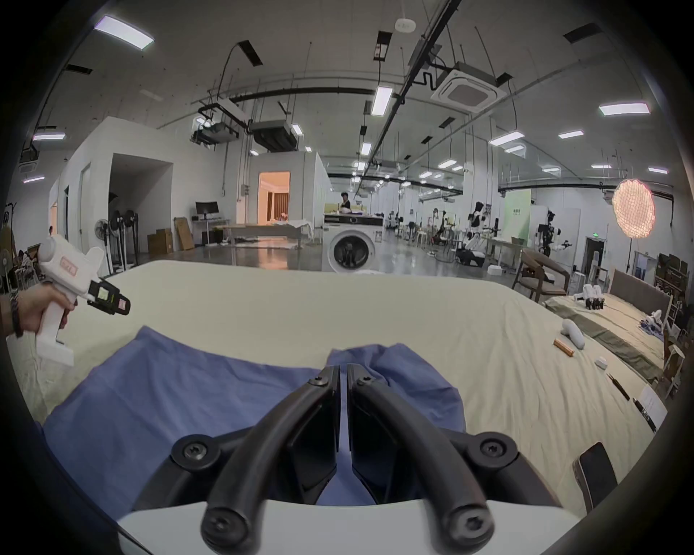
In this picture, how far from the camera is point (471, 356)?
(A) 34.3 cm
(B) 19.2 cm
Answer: A
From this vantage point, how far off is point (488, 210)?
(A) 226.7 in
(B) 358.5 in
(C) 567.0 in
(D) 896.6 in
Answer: A
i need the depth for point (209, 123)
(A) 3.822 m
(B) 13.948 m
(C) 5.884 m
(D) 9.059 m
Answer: A
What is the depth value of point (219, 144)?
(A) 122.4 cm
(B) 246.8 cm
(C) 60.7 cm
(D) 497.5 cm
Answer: D
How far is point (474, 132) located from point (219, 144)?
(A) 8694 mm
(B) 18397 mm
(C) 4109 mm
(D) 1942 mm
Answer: A
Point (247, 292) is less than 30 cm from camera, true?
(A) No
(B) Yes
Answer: A
